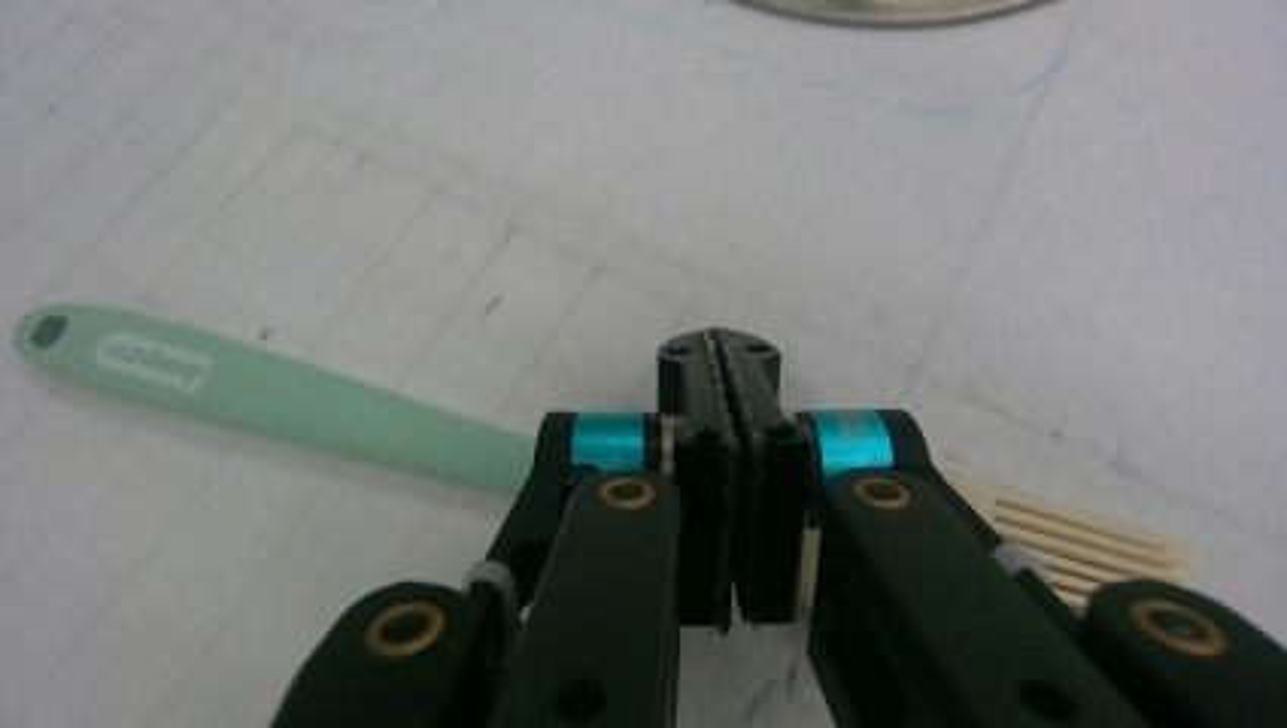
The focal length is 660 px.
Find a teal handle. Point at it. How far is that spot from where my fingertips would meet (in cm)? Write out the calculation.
Where the fingertips would meet: at (695, 401), depth: about 11.2 cm
Teal handle: at (141, 356), depth: about 12.5 cm
Ahead = object depth - fingertip depth = 12.5 - 11.2 = 1.3 cm
Right of the fingertips: about -10.5 cm
Down from the fingertips: about -0.8 cm
Straight-line distance = sqrt(ahead^2 + right^2 + down^2) = sqrt(1.3^2 + (-10.5)^2 + (-0.8)^2) = 10.6 cm
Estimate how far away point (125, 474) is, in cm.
11.6
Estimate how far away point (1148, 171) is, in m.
0.123
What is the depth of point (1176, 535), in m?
0.099
